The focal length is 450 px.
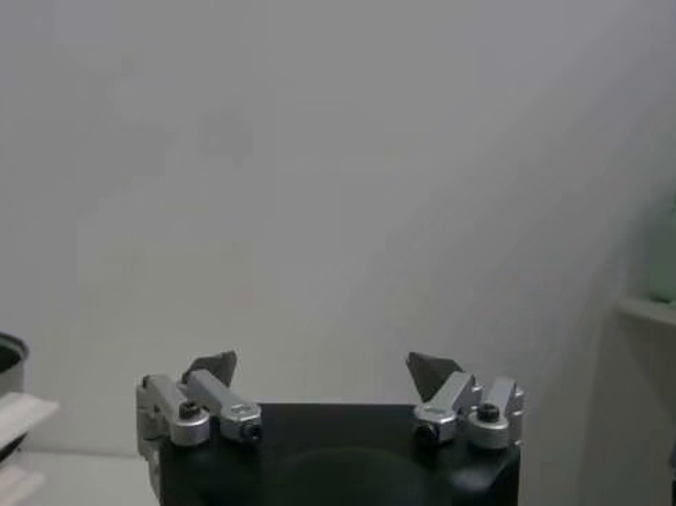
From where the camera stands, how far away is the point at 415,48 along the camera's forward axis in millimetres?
633

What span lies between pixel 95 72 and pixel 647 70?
770mm

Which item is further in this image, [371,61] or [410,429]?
[371,61]

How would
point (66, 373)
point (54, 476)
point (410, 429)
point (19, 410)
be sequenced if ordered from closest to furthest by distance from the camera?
1. point (410, 429)
2. point (19, 410)
3. point (54, 476)
4. point (66, 373)

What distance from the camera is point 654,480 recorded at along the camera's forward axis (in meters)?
0.724

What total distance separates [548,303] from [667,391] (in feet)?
0.751

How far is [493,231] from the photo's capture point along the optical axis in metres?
0.669

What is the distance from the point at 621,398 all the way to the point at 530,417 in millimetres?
137

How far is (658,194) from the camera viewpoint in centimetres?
67.4

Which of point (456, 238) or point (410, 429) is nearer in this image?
point (410, 429)

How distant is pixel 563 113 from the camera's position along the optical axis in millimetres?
655

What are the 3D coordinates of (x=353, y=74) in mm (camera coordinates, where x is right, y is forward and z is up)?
(20, 632, 248)

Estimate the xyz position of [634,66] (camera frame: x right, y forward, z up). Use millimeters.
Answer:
(406, 652, 257)

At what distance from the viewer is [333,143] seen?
2.103 ft

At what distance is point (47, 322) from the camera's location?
636 mm

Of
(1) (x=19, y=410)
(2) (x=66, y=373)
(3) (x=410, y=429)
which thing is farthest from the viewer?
(2) (x=66, y=373)

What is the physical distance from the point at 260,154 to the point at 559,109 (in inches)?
16.70

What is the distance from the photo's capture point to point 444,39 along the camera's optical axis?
24.96 inches

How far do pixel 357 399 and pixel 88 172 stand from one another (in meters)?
0.517

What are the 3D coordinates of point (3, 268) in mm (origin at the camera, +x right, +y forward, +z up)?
(-495, 625, -23)

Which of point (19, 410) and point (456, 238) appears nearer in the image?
point (19, 410)

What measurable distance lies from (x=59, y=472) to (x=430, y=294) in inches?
22.75

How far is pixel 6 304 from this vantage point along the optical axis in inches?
24.78
